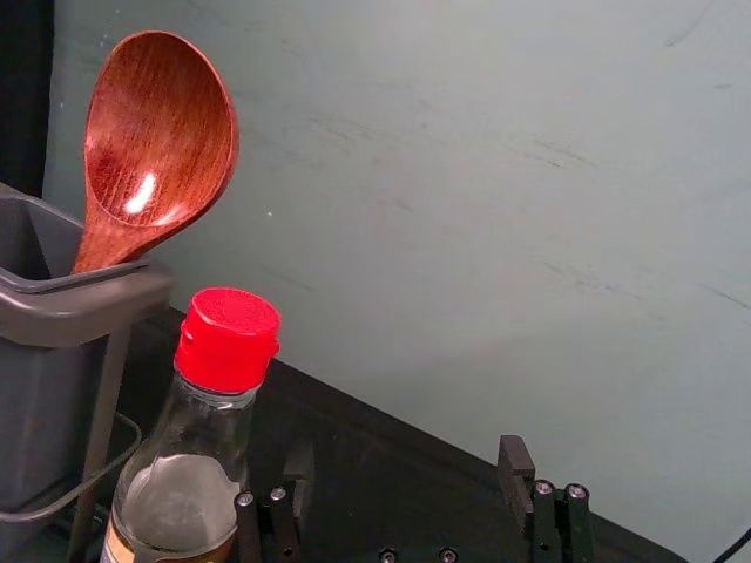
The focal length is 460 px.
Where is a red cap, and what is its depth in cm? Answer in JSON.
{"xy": [228, 346], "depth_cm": 13.2}
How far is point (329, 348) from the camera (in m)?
0.749
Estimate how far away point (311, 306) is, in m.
0.737
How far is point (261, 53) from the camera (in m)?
0.654
